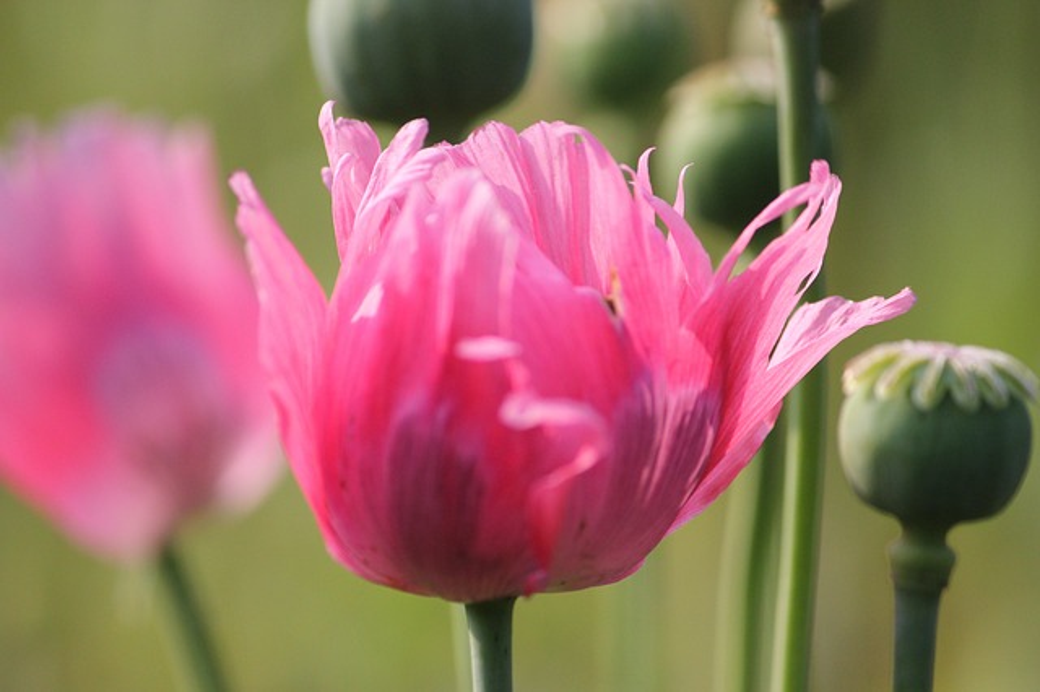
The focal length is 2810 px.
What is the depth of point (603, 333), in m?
0.35
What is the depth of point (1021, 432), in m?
0.41
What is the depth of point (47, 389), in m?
0.53
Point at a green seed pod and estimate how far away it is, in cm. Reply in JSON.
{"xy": [936, 431], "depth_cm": 40.9}
